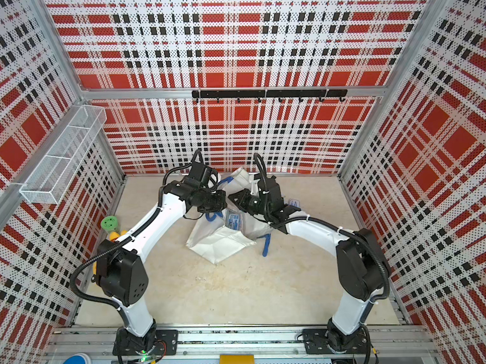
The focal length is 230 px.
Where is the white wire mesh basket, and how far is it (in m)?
(47, 183), 0.695 m
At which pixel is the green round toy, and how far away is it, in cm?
(109, 223), 99.5 cm
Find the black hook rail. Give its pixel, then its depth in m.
(238, 94), 0.895 m
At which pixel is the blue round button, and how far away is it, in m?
(79, 362), 0.702 m
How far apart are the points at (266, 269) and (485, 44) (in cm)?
89.0
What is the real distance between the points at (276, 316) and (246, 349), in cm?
14.8
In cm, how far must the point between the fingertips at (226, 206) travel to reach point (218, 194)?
10.6
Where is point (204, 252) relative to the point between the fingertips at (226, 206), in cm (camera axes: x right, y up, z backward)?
-8.5, -17.9, -5.6
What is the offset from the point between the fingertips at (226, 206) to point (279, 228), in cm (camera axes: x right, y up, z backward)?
15.3, -6.0, 15.5
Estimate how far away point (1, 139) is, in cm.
60.3
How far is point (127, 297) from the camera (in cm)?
46.9
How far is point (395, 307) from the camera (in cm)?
83.8
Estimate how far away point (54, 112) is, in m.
0.79
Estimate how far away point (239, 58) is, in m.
0.83
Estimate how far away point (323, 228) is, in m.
0.57
